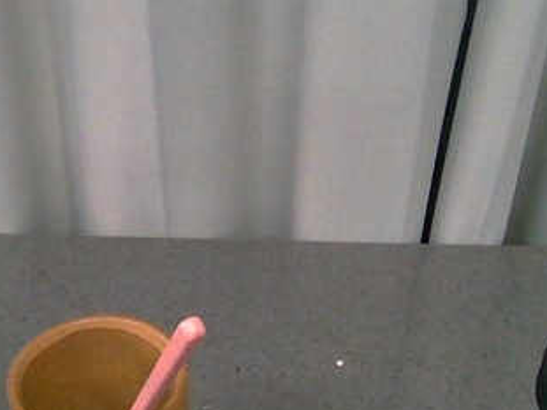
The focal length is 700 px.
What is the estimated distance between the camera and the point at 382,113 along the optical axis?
1.967 ft

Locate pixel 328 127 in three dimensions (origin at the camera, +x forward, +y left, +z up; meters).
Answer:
(0.606, -0.045, 0.066)

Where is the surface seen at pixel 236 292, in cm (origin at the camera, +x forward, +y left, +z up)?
(58.4, 3.2, -7.3)

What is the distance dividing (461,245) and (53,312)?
36.9 cm

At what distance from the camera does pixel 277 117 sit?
0.620 m

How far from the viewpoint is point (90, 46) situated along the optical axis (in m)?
0.555

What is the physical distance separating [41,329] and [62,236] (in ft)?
0.463

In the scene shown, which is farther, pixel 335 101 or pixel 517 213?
pixel 517 213

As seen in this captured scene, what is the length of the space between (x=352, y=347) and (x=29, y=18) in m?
0.369

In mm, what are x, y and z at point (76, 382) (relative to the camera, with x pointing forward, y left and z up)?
(347, 100, -91)

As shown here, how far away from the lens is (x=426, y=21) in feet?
1.829

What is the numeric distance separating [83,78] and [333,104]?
0.210 metres

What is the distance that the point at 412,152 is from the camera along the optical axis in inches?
24.47

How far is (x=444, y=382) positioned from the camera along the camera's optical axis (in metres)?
0.505

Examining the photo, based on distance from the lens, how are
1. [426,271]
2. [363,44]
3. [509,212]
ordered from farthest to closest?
1. [509,212]
2. [426,271]
3. [363,44]

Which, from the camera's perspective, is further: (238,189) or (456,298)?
(238,189)

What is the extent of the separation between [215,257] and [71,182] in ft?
0.512

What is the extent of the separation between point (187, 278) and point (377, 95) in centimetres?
22.0

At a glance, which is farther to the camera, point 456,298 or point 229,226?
point 229,226

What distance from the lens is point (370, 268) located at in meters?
0.626

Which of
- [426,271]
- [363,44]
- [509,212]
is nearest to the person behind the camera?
[363,44]

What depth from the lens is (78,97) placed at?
1.921 feet

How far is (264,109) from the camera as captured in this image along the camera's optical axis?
0.618 meters
